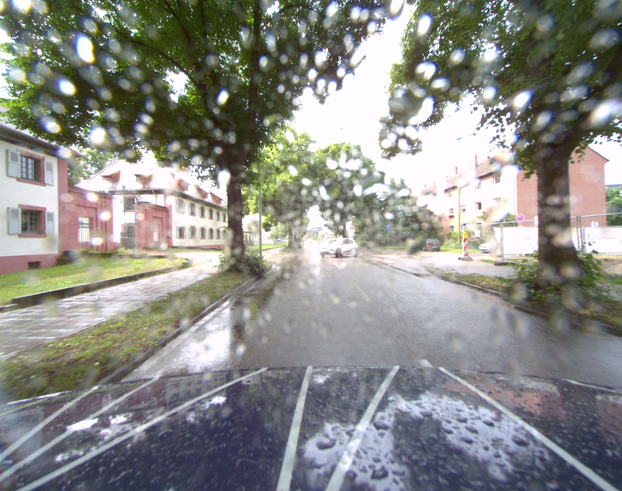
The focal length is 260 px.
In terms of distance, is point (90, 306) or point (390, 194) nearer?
point (90, 306)

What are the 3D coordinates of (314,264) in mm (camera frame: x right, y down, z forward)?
(264, 1101, 15279)

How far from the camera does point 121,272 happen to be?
424 inches

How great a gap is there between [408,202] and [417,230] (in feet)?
17.1

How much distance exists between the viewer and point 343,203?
129 feet

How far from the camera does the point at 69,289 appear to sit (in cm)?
744

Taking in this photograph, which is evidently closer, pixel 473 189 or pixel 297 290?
pixel 297 290

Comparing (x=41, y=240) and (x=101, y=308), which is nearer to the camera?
(x=101, y=308)

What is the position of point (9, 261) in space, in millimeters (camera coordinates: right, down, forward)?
(-15204, 800, 12964)

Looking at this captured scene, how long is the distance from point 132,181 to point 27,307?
1073 inches

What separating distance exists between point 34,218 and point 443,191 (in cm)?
4760

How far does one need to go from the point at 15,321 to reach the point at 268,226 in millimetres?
42142

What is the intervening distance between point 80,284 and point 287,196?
22.3 metres

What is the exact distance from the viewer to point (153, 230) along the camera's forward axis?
25.3 metres

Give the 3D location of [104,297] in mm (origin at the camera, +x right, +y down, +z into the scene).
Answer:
(-5689, 1422, 7129)

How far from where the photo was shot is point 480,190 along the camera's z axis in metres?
33.1

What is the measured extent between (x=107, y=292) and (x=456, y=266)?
14.3 meters

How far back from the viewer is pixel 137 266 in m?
13.7

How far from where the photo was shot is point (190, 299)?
6.84m

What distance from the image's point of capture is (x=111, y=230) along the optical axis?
1968 centimetres

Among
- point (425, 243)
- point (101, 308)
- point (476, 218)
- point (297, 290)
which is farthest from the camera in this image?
point (476, 218)

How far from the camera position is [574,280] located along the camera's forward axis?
17.5 feet

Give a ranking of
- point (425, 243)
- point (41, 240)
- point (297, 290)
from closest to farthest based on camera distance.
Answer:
point (297, 290), point (41, 240), point (425, 243)
